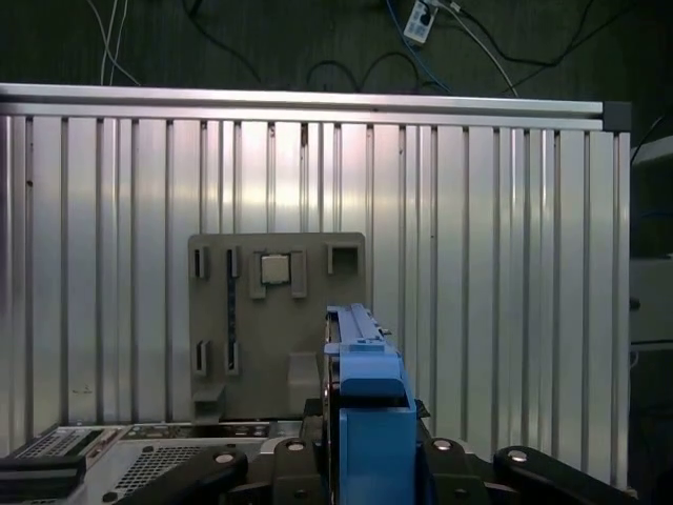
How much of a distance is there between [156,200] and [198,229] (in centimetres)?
6.0

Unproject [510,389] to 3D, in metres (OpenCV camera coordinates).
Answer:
(0.223, 0.167, 0.523)

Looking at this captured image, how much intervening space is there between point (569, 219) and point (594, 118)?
13.3cm

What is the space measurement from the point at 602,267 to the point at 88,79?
4.809ft

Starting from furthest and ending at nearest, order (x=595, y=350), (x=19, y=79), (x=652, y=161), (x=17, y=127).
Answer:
(x=19, y=79), (x=652, y=161), (x=595, y=350), (x=17, y=127)

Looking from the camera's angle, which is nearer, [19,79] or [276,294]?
[276,294]

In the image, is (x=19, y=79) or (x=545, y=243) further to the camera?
(x=19, y=79)

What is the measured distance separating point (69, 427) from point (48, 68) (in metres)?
1.274

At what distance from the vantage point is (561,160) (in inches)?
20.73

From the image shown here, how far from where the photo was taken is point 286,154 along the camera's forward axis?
19.76 inches

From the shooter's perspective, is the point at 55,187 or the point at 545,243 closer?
the point at 55,187

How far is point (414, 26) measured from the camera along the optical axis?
1.349m

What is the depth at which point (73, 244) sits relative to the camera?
483mm

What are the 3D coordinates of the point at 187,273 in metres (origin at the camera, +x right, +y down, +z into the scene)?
(-0.173, 0.019, 0.493)

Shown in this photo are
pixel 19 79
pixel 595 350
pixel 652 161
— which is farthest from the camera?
pixel 19 79

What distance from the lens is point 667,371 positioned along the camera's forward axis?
4.699ft

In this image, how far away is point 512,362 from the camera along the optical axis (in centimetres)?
52.3

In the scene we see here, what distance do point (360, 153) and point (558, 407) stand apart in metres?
0.408

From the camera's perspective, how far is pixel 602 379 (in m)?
0.530

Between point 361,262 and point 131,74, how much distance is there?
1196 mm

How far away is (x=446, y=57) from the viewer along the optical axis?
137.3 cm

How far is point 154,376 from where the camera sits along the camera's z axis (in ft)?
1.610

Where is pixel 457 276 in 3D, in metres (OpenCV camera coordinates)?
(0.153, 0.023, 0.517)
